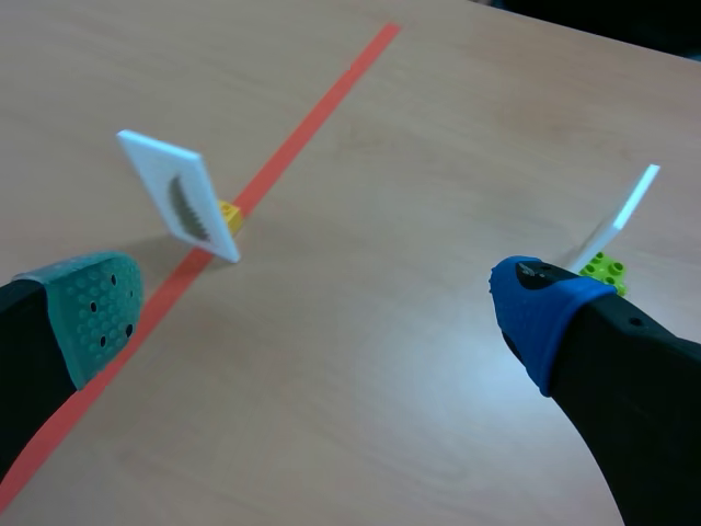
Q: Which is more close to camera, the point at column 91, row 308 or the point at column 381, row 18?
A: The point at column 91, row 308
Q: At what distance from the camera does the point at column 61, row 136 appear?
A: 16.8 in
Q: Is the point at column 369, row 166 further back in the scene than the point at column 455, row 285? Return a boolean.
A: True
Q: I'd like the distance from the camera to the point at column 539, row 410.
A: 11.7 in
